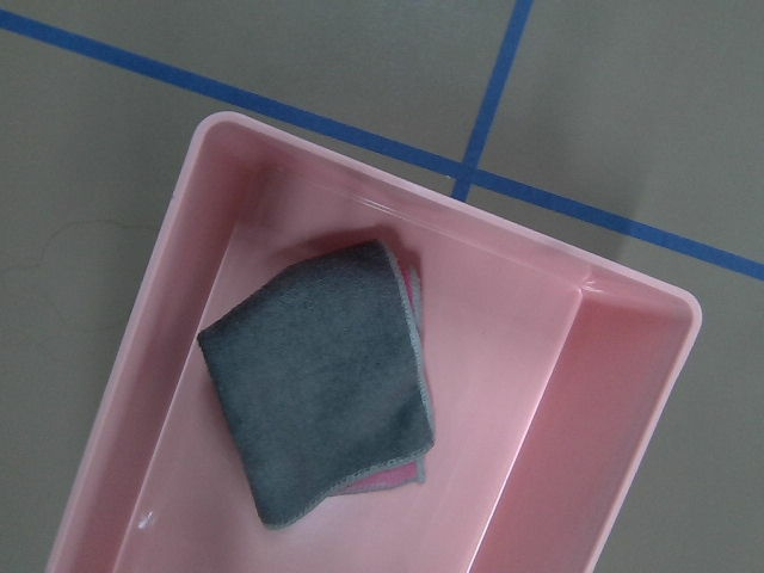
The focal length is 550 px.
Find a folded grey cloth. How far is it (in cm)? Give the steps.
Location: (320, 376)
Endpoints: (286, 269), (360, 480)
Size in pixels = sqrt((360 - 286)^2 + (480 - 269)^2) = 224 px
Actual size: about 14.2 cm
Depth = focal length * actual size / size in pixels = 550 * 14.2 / 224 = 34.9 cm
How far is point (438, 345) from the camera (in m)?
0.357
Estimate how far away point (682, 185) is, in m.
0.354
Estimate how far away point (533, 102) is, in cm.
34.1
